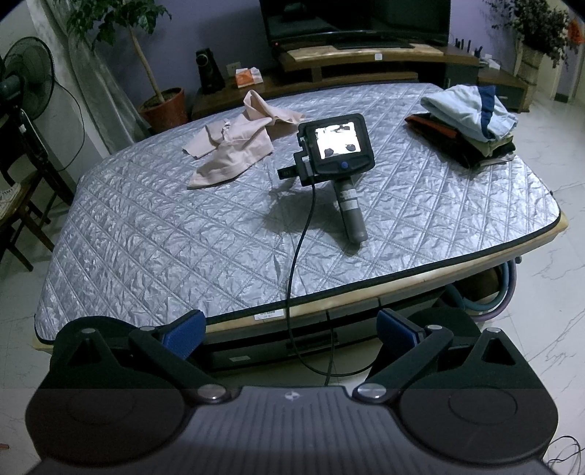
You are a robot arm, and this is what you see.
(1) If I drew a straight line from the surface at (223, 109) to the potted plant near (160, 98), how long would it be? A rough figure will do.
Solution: 33cm
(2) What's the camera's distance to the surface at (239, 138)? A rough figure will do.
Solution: 52cm
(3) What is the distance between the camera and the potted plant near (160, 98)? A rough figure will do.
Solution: 106cm
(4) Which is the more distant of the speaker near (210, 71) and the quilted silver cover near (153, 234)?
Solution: The speaker
